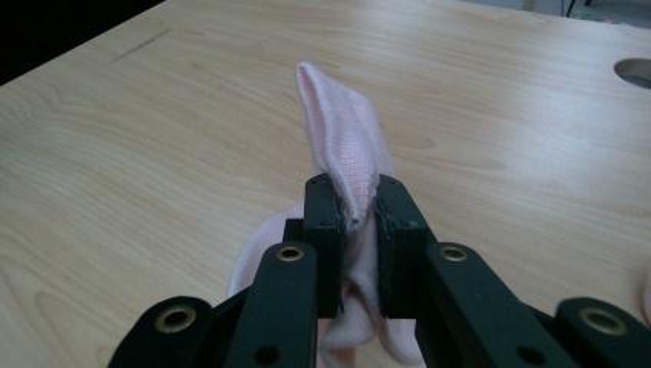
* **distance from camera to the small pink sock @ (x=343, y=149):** 0.104 metres
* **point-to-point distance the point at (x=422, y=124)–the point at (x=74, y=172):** 0.274 metres
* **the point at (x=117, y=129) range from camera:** 0.286 metres
